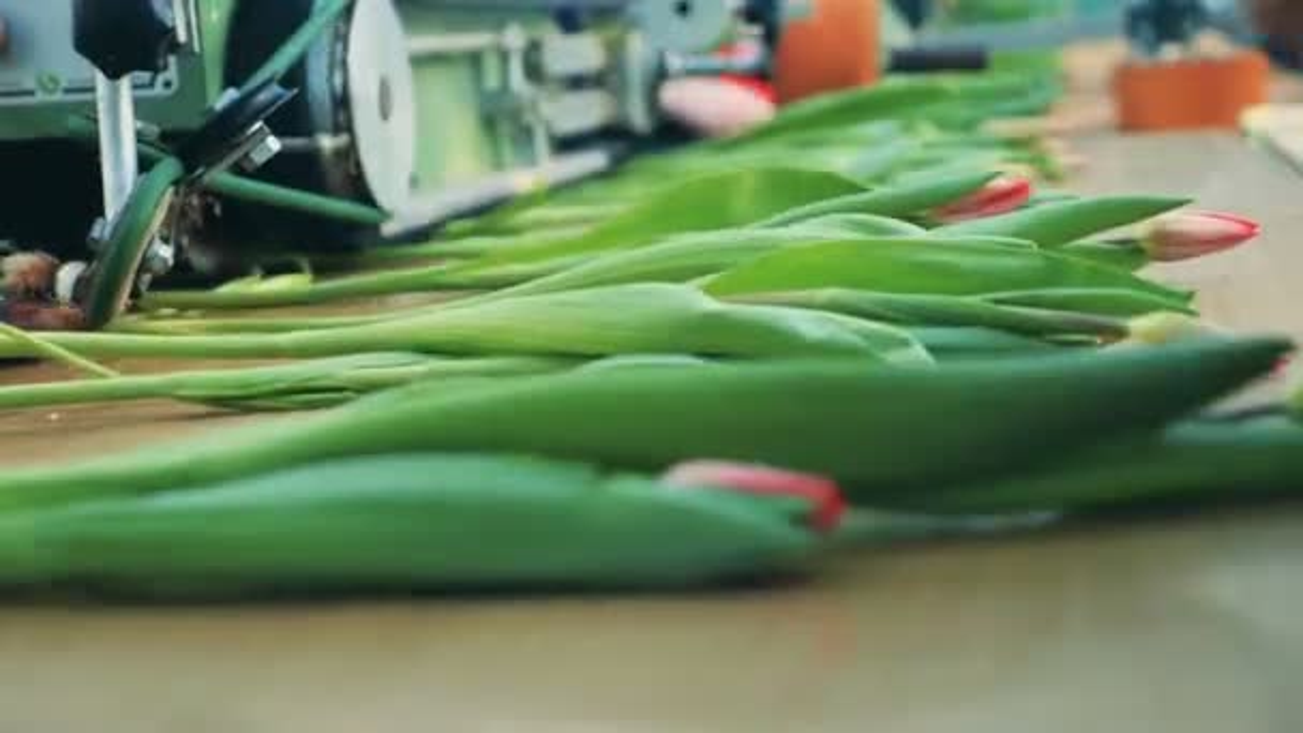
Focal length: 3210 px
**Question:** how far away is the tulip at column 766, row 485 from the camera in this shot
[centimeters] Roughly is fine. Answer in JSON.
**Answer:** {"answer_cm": 79}

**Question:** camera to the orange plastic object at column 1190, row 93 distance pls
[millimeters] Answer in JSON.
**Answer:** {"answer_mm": 2185}

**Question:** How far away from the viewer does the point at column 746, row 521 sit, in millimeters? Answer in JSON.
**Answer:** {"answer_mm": 782}

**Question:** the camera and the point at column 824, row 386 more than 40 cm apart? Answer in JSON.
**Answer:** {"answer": true}

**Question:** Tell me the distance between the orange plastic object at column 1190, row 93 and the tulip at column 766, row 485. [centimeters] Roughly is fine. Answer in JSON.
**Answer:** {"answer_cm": 145}

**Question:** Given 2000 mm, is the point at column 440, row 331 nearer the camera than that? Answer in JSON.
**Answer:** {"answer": true}

